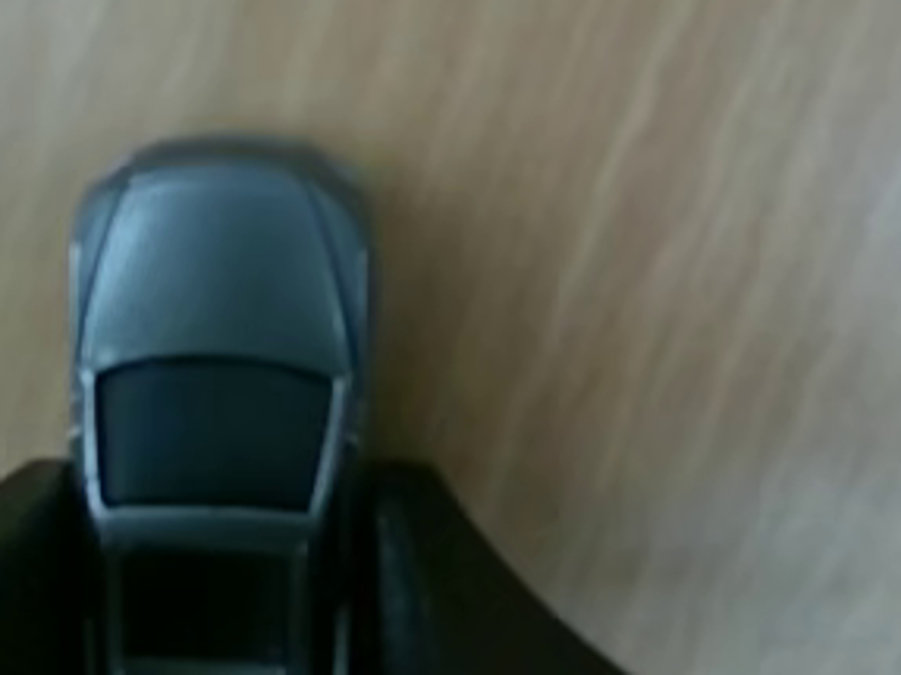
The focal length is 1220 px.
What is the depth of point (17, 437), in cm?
11.7
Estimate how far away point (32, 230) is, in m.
0.11
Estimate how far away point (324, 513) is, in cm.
9.8
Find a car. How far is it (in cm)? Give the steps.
Position in the image: (221, 246)
Opposite edges: (86, 500), (353, 500)
Span in pixels = 353 - 86 = 267 px
True span ~ 2.1 cm
Depth = focal length * true span / span in pixels = 1220 * 2.1 / 267 = 9.6 cm
